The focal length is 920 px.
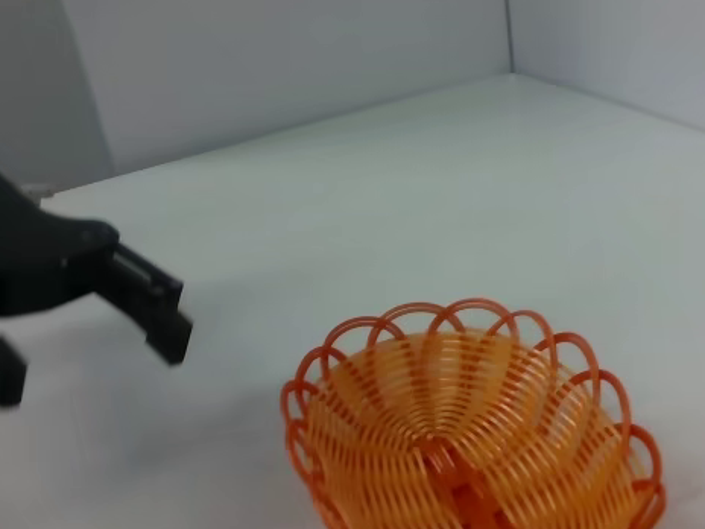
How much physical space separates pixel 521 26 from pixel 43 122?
0.436 m

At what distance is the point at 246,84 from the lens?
0.807 metres

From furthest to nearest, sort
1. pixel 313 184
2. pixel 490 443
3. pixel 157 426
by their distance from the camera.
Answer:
pixel 313 184 > pixel 157 426 > pixel 490 443

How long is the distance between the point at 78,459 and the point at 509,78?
0.599 meters

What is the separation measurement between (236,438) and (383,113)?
491 mm

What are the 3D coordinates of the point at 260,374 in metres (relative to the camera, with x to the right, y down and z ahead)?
(-0.046, 0.055, 0.463)

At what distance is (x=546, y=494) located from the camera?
33.0 centimetres

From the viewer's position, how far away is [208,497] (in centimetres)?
38.1

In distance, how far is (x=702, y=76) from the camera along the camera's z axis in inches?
25.20

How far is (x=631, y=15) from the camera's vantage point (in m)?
0.693

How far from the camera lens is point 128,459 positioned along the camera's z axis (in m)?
0.416

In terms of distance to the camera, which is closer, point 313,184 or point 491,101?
point 313,184

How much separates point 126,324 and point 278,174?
0.239 meters

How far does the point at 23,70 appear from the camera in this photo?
30.96 inches

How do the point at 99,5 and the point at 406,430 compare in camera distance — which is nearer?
the point at 406,430

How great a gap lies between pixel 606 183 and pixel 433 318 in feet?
0.758

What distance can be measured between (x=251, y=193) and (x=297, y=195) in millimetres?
42

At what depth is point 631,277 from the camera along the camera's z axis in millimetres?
488

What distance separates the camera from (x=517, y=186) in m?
0.631

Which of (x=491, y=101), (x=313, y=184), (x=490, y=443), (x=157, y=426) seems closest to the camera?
(x=490, y=443)

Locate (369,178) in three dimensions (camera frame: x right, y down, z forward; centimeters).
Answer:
(1.3, -6.5, 69.7)

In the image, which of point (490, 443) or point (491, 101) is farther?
point (491, 101)

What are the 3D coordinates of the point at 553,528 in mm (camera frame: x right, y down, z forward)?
(69, 90, 315)
